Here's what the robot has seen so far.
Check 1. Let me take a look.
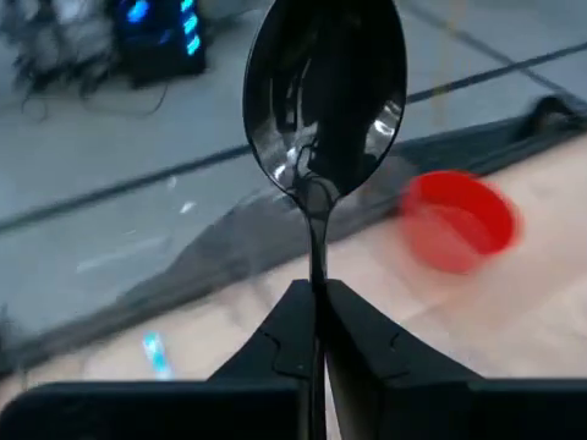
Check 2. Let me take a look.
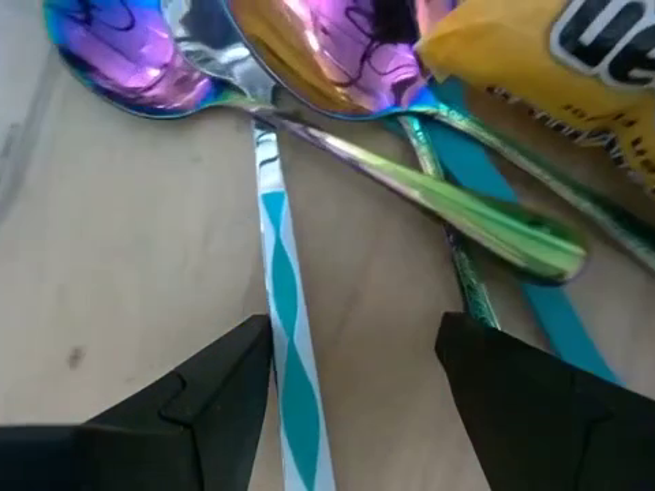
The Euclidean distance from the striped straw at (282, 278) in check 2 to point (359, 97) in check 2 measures 0.044 metres.
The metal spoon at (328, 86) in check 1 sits 0.100 metres from the camera.
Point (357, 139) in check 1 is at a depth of 0.103 metres.
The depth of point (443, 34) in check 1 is 2.679 metres.
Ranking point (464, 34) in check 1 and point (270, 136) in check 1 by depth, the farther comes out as point (464, 34) in check 1.
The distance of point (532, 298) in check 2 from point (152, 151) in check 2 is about 0.094 metres.
